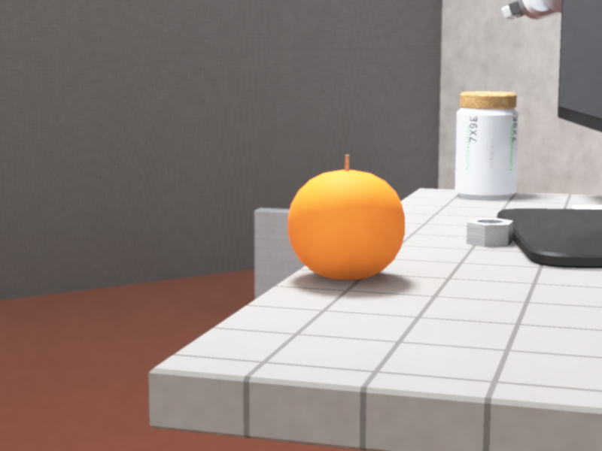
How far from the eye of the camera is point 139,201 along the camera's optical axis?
4.27 metres

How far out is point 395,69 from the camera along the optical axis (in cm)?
485.1

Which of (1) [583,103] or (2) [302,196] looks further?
(1) [583,103]

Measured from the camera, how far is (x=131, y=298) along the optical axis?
13.340 feet

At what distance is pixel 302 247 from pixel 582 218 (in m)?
0.32

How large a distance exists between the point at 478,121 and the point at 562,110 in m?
0.08

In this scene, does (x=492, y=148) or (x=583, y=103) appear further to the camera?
(x=492, y=148)

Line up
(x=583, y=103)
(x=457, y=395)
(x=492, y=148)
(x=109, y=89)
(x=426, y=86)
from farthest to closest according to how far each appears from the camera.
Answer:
(x=426, y=86) > (x=109, y=89) > (x=492, y=148) > (x=583, y=103) > (x=457, y=395)

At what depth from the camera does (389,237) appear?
2.268 ft

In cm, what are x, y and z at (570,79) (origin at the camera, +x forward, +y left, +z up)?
(104.2, -25.4, 13.8)

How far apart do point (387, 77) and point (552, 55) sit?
0.75m

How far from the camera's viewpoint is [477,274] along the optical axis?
73.6 cm

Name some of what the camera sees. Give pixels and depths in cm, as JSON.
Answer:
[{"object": "jar", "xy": [487, 146], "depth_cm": 107.7}]

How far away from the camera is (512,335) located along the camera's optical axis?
58.1 cm

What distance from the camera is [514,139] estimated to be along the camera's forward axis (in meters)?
1.09

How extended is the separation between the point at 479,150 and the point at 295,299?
18.45 inches

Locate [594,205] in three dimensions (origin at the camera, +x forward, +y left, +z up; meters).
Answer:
(1.057, -0.279, 0.019)

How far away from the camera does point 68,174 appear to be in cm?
409.7
